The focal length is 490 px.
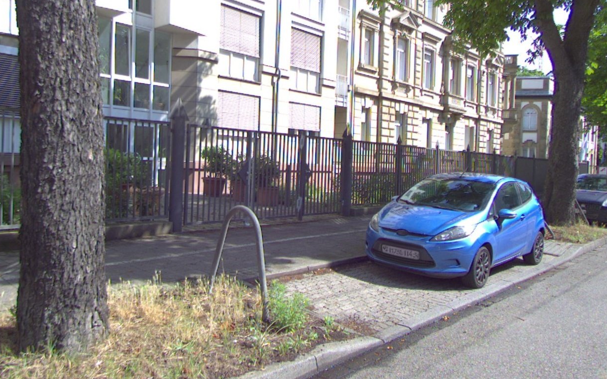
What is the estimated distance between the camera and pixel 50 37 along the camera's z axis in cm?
301

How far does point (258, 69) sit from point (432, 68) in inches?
568

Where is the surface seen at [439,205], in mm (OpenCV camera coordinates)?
(1950, 222, 7437)

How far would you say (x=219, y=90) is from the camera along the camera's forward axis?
17052 mm

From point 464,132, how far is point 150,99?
23.0m

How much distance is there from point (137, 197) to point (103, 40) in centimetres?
556

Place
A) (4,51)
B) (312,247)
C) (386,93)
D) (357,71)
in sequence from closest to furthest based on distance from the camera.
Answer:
(312,247)
(4,51)
(357,71)
(386,93)

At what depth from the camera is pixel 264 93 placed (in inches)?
737

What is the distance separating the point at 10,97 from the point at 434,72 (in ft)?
77.3

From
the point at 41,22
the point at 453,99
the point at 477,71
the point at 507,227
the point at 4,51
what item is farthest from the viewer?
the point at 477,71

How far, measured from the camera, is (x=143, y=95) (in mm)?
18338

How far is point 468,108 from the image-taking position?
31.8m

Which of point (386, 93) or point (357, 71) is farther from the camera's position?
point (386, 93)

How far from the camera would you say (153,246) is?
745 cm

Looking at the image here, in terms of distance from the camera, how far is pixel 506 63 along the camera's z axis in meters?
37.3

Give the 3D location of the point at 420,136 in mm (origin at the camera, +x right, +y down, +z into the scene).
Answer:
(6484, -2842, 28387)

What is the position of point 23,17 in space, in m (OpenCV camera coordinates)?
(-1.83, -1.08, 3.01)

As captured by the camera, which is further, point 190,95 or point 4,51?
point 190,95

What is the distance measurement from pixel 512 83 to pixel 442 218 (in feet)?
118

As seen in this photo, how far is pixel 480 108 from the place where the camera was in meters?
34.5

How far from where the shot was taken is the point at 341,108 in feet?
75.9

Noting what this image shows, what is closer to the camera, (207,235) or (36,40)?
(36,40)

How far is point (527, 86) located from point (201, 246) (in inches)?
1799
